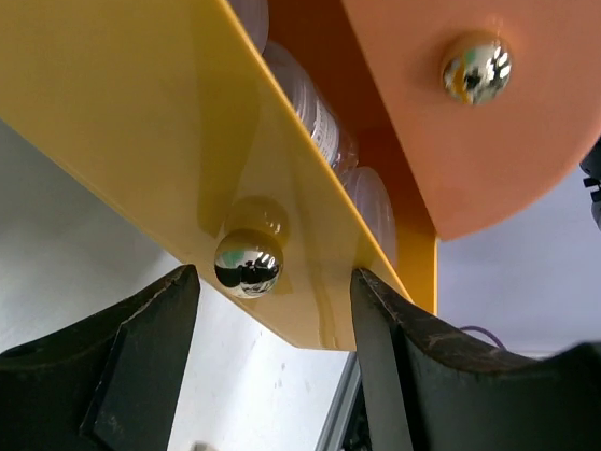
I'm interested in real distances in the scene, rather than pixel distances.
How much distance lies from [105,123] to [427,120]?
0.384 ft

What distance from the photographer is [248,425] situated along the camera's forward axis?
1.128ft

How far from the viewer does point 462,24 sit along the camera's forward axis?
0.136m

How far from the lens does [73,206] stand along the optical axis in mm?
233

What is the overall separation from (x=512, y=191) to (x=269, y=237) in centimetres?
11.9

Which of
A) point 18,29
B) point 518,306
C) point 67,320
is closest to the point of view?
point 18,29

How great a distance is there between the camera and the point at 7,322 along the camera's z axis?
0.195 m

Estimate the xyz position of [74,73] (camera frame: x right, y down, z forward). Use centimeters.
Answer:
(-5.2, -3.5, 9.5)

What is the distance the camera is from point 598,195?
0.385 meters

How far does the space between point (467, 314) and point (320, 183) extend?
77.6cm

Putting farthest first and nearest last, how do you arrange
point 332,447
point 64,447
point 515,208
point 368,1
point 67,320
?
point 332,447, point 67,320, point 515,208, point 368,1, point 64,447

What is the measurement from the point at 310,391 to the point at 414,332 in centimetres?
38.3

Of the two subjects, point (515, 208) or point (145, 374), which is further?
point (515, 208)

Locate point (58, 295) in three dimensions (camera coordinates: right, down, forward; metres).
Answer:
(-0.129, 0.037, 0.219)

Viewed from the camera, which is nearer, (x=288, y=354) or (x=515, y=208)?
(x=515, y=208)

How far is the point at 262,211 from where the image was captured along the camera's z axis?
128 mm

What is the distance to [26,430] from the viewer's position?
56 mm

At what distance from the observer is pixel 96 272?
24.0 centimetres

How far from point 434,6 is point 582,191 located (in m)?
0.597

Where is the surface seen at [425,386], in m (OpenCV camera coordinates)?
(0.020, 0.025, 0.066)

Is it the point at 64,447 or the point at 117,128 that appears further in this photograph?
the point at 117,128

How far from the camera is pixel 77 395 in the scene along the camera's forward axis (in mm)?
65

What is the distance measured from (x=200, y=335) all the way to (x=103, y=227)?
0.359 feet
